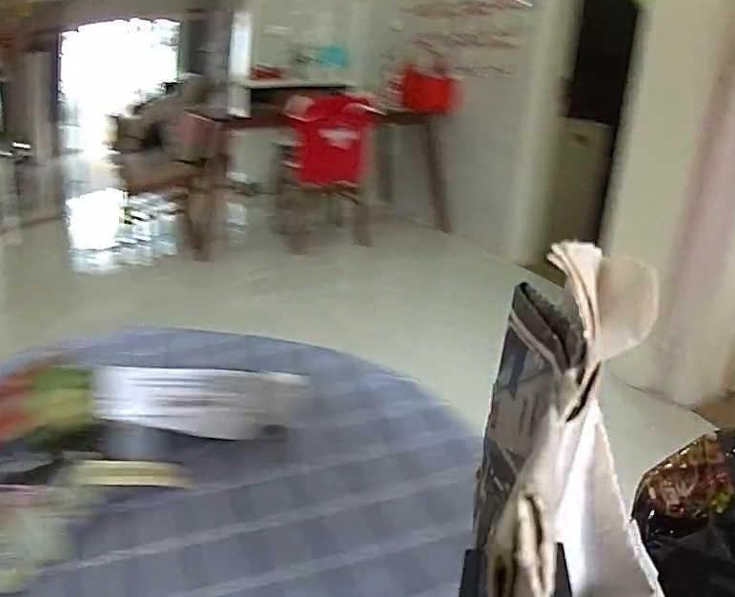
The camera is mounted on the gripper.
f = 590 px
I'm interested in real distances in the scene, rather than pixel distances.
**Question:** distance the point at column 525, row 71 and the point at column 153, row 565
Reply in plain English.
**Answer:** The point at column 525, row 71 and the point at column 153, row 565 are 2.8m apart.

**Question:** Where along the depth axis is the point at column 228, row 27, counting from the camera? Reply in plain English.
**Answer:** The point at column 228, row 27 sits 4.4m from the camera.

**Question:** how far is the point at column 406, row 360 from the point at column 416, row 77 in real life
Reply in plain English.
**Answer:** distance from the point at column 416, row 77 to the point at column 406, row 360 is roughly 1.9m

